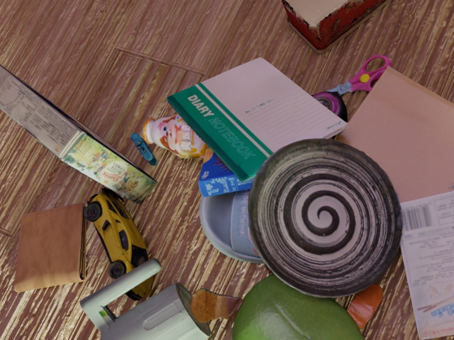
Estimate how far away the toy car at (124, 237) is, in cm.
72.1
